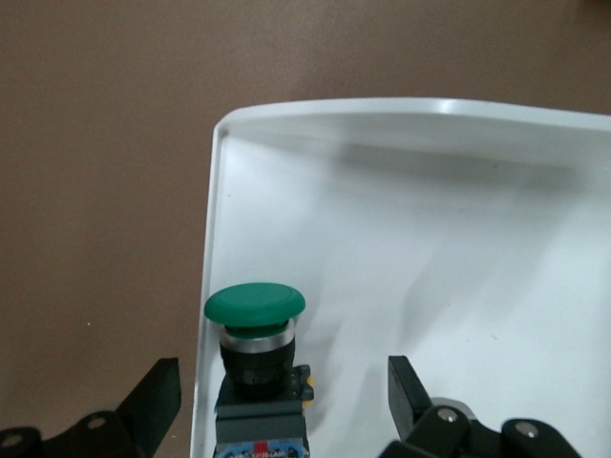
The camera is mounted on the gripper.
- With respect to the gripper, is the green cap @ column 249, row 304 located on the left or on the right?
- Easy: left.
